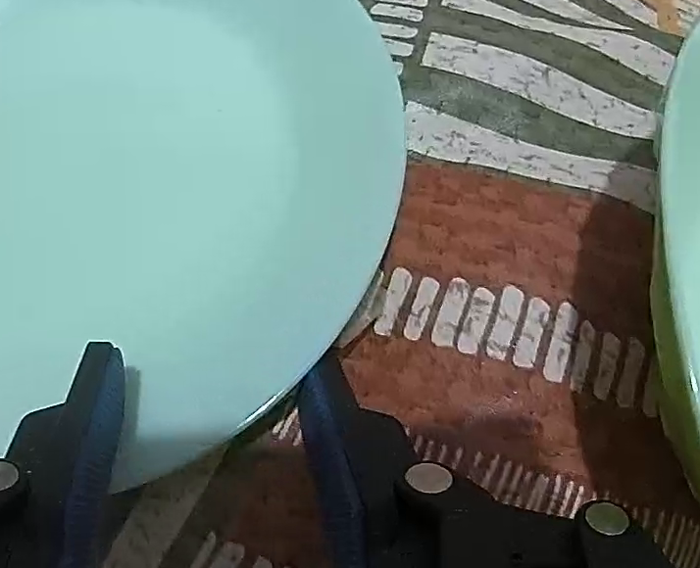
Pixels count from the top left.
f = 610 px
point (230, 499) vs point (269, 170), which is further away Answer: Point (269, 170) is deeper.
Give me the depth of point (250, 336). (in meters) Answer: Its depth is about 0.122 m.
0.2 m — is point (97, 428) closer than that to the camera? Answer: Yes
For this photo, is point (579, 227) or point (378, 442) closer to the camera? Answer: The closer one is point (378, 442).
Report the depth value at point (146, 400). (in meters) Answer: Its depth is about 0.117 m.
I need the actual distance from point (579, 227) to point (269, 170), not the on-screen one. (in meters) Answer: I get 0.075 m.
